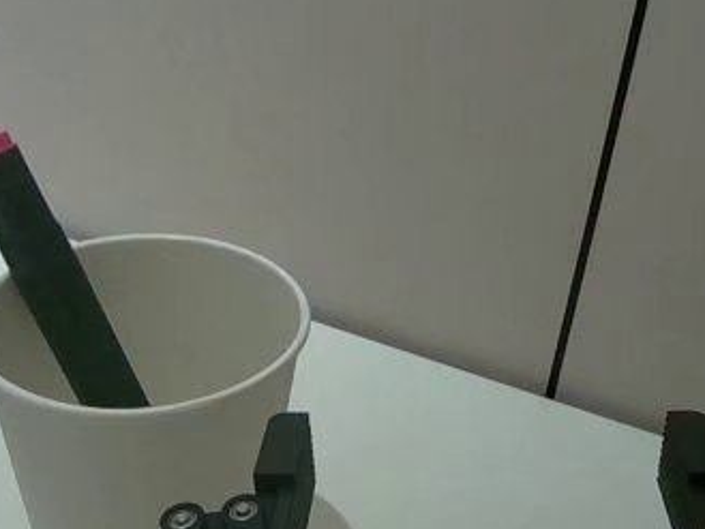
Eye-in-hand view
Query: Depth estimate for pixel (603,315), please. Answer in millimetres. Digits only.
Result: 372
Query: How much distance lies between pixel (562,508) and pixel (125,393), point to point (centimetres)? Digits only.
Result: 18.4
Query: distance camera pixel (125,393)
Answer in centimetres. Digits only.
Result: 25.2
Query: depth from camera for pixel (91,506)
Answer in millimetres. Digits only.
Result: 231
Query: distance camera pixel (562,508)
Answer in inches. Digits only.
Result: 13.3
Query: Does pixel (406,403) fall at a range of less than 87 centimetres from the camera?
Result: Yes
